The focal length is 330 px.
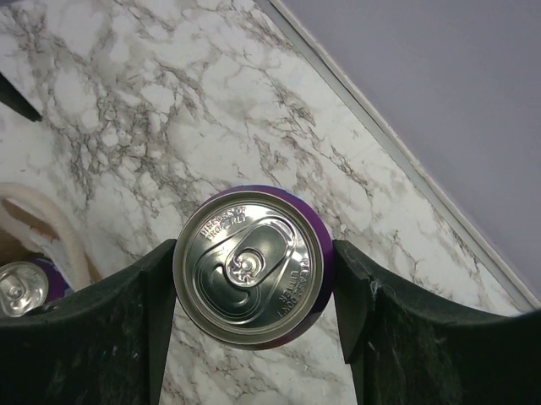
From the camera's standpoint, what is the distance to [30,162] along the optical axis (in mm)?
445

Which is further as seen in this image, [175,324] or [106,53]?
[106,53]

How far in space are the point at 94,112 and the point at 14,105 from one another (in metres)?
0.281

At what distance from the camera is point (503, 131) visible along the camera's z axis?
41.1 centimetres

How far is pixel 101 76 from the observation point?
503mm

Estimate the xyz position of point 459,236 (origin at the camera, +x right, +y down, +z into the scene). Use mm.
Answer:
(288, 50, 508)

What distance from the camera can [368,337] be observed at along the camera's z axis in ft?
0.306

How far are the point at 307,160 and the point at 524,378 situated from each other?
47.6 centimetres

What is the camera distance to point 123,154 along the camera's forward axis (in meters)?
0.468

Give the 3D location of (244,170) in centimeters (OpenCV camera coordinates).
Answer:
(-4.0, -4.9, 48.8)

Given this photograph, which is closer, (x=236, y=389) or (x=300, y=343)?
(x=236, y=389)

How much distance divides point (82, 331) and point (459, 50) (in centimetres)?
48.0

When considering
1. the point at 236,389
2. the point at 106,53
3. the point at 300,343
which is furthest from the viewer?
the point at 106,53

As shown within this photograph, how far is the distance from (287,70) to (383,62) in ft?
0.504

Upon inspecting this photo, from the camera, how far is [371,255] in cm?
47.6

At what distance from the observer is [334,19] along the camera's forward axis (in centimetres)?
53.5

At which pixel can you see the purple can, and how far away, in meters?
(249, 268), 0.118 meters

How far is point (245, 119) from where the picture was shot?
0.516 meters
